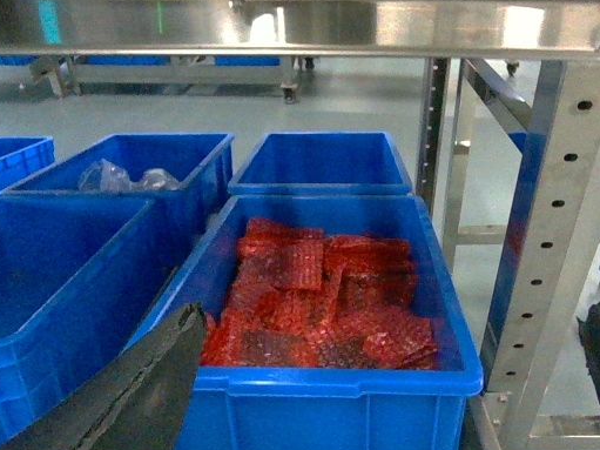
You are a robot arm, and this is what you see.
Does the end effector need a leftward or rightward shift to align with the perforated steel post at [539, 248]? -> Right.
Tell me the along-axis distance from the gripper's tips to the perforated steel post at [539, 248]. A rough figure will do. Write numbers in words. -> Three hundred twenty-four millimetres.
